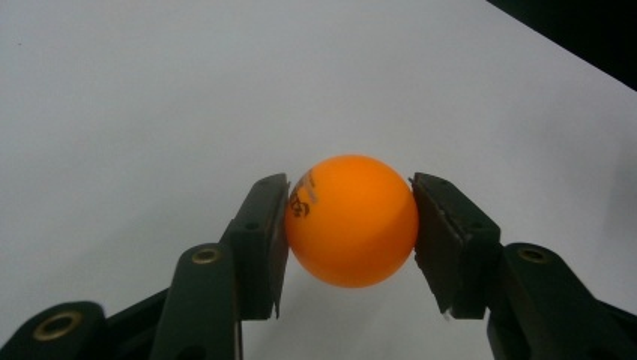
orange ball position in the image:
(350, 221)
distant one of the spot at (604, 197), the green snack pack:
Not found
